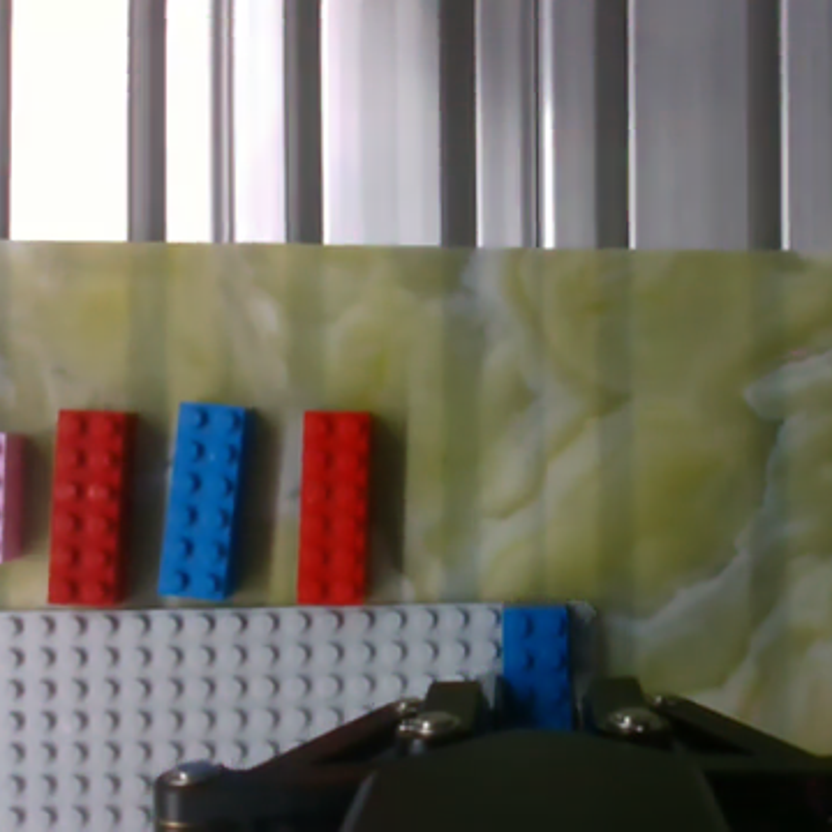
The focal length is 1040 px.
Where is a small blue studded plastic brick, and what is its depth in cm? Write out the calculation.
Position in the image: (535, 625)
Edges: (504, 667), (569, 667)
Apparent span = 569 - 504 = 65 px
Physical span ≈ 1.6 cm
Depth = focal length × physical span / apparent span = 1040 × 1.6 / 65 = 25.6 cm
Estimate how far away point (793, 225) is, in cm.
27.1
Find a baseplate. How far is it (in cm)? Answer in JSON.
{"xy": [1, 719], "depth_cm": 26.2}
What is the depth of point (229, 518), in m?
0.26
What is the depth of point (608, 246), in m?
0.27
